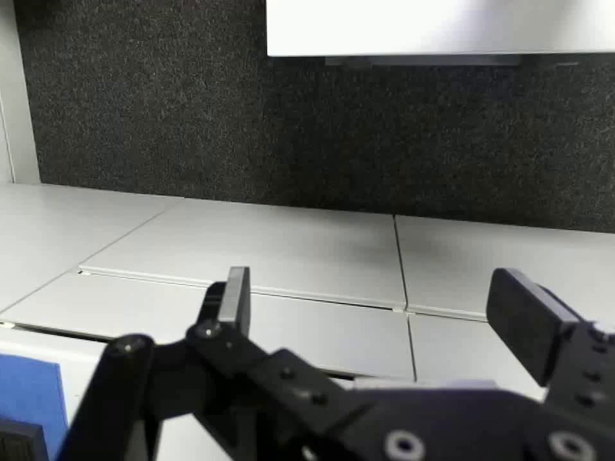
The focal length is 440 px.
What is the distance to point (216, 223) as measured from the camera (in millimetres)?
1091

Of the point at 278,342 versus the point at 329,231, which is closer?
the point at 278,342

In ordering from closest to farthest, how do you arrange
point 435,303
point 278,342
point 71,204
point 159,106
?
point 278,342
point 435,303
point 71,204
point 159,106

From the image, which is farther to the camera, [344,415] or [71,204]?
[71,204]

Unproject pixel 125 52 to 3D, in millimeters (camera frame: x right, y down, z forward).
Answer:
(-556, -544, 1309)

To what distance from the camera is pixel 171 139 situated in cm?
137.8

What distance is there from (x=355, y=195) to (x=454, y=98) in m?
0.383

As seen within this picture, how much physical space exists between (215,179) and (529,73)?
0.937 m

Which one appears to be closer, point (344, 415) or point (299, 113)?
point (344, 415)

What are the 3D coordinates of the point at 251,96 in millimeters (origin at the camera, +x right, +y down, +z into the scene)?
(-168, -400, 1299)

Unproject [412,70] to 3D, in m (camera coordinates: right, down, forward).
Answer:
(0.284, -0.439, 1.219)

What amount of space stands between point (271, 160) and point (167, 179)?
361 millimetres

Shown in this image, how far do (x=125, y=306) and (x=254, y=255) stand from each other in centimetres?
29.2

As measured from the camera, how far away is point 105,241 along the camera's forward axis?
93.9 cm

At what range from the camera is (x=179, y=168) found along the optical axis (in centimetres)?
140.8

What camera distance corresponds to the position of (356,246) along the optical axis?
98.3 centimetres

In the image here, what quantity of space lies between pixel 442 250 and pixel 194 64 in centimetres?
88.7

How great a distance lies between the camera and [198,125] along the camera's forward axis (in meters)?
1.351

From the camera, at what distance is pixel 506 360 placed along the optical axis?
59.3 centimetres

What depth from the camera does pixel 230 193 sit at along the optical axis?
1.414m

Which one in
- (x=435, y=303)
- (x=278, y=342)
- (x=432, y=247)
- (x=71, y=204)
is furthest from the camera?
(x=71, y=204)

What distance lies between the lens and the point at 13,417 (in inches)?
23.35

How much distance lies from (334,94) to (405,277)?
660 millimetres
